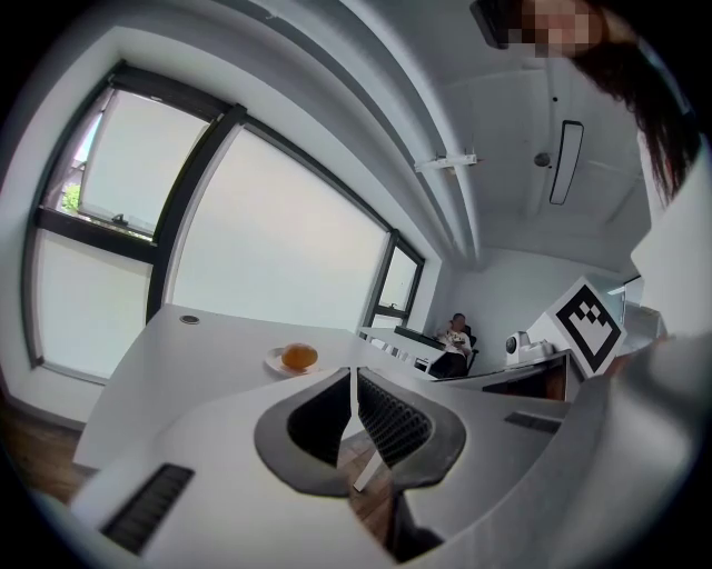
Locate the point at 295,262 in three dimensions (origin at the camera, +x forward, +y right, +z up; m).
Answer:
(1.100, -0.412, 0.148)

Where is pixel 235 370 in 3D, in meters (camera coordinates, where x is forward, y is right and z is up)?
(0.291, -0.258, -0.185)

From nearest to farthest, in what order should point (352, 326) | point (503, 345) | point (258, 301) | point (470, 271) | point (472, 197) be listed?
point (258, 301), point (472, 197), point (352, 326), point (503, 345), point (470, 271)

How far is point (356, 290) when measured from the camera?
157.8 centimetres

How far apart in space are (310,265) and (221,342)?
0.876 metres

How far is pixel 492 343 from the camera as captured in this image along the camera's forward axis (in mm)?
2208

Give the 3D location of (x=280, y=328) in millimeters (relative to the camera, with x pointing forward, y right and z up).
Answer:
(653, -312, -183)

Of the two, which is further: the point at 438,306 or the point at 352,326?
the point at 438,306

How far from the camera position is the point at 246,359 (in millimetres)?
348

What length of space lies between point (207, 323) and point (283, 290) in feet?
2.173

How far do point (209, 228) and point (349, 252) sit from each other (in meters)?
1.027

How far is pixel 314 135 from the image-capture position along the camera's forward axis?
0.737 m

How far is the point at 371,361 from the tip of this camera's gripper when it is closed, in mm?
556

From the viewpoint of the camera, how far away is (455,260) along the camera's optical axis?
2.531 meters

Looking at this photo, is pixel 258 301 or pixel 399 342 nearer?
pixel 258 301

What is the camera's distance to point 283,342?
0.524 metres

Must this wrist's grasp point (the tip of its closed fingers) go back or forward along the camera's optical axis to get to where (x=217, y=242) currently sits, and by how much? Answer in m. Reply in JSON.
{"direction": "forward", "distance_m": 0.632}

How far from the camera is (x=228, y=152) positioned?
0.648 m

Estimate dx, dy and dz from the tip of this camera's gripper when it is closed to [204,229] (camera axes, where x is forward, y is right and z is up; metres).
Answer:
(0.567, -0.801, 0.342)

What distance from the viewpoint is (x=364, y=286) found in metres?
1.645

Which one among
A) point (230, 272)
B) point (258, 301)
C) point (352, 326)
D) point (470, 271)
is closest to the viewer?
point (230, 272)

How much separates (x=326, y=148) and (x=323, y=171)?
8.00 inches

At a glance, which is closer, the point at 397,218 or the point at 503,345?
the point at 397,218

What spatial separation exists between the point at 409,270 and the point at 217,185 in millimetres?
2117

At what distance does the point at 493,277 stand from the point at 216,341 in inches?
133.79

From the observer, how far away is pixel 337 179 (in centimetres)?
111.3

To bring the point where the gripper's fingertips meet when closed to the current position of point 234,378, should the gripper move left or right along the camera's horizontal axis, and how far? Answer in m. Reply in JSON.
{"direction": "left", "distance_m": 0.252}
